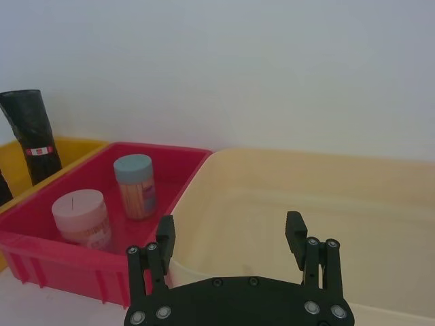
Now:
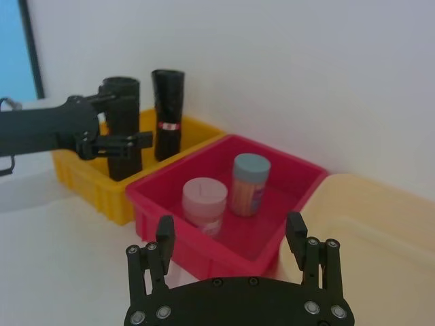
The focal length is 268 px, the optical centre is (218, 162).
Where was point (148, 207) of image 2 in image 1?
[12, 241]
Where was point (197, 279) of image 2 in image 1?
[95, 298]
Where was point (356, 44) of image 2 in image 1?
[196, 29]
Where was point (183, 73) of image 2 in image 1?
[37, 91]
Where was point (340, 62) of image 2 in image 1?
[188, 47]
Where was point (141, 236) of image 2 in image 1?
[20, 279]
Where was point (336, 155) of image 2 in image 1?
[214, 134]
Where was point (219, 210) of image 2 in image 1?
[99, 218]
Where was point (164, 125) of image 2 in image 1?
[33, 151]
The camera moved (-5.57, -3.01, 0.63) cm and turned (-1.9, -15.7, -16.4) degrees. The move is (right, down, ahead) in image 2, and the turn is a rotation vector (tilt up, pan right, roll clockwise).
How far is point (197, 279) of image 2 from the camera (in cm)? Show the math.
Same point in image 1: (95, 298)
Lens distortion: small
With the camera's turn undone = (95, 298) rotated by (1.9, 15.7, 16.4) degrees = (148, 249)
Disparity in x = 148 - 197 = -49 px
Pixels from centre = 148 - 218 = -70 px
Depth = (focal length × move right - pixels from centre × move ahead) / disparity = (268 × (-5.57) - (-70) × 0.63) / (-49) = (-1492.76 - (-44.1)) / (-49) = -1448.66 / (-49) = 29.6 cm
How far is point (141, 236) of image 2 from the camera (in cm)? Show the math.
Same point in image 1: (20, 279)
Lens distortion: small
With the camera's turn undone = (20, 279) rotated by (1.9, 15.7, 16.4) degrees = (98, 211)
Disparity in x = 98 - 141 = -43 px
Pixels from centre = 98 - 218 = -120 px
Depth = (focal length × move right - pixels from centre × move ahead) / disparity = (268 × (-5.57) - (-120) × 0.63) / (-43) = (-1492.76 - (-75.6)) / (-43) = -1417.16 / (-43) = 33.0 cm
